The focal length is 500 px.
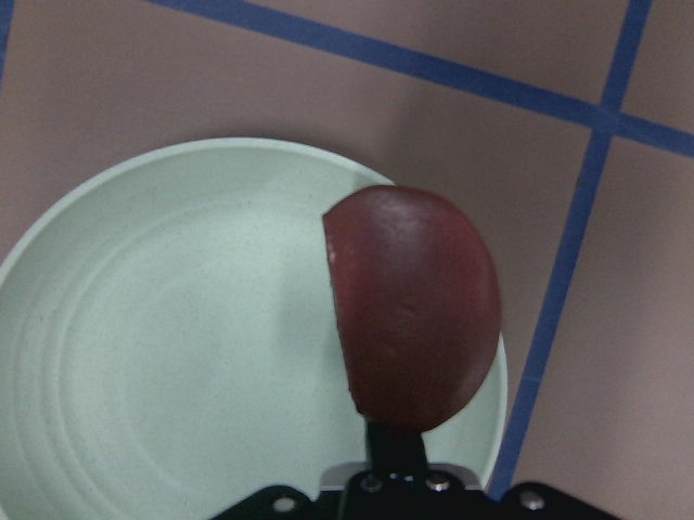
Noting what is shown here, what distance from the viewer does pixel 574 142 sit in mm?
214

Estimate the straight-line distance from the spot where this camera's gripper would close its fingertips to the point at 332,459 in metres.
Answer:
0.067

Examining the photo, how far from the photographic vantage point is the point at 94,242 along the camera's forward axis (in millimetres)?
186

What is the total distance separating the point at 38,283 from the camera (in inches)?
7.13

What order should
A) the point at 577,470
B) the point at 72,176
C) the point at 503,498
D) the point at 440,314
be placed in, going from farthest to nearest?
the point at 577,470, the point at 72,176, the point at 440,314, the point at 503,498

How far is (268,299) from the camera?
8.04 inches

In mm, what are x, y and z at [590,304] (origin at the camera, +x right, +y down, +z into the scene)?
(108, 21, 226)

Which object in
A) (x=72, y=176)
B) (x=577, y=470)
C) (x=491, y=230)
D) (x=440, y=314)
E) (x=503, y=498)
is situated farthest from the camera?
(x=577, y=470)

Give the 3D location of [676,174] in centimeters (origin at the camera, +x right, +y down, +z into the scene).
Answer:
(14.4, -3.7, 22.2)

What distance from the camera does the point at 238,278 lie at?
0.202m

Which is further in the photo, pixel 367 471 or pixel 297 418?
pixel 297 418

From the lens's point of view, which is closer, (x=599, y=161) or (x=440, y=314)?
(x=440, y=314)

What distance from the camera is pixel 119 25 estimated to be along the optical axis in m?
0.187

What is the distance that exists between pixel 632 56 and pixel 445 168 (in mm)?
93

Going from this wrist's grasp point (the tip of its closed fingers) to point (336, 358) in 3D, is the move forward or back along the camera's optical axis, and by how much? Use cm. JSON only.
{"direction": "forward", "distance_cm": 5.1}

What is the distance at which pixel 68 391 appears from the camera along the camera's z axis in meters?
0.198

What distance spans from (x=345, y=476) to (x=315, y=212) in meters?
0.102

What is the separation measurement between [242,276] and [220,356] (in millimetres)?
35

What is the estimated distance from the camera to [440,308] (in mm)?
151

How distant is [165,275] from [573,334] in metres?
0.178

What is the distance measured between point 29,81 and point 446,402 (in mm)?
188

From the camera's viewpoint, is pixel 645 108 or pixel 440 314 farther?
pixel 645 108

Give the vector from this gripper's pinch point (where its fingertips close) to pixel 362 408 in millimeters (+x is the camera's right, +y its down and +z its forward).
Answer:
(-8, -13, -7)

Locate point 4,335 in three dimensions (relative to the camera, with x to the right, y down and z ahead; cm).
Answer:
(-12.5, 2.7, 18.0)

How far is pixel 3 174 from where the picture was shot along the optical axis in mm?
190

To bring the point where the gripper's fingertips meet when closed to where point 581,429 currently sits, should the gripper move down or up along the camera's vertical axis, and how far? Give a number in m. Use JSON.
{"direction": "down", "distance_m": 0.021}

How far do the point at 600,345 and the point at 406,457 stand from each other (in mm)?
143
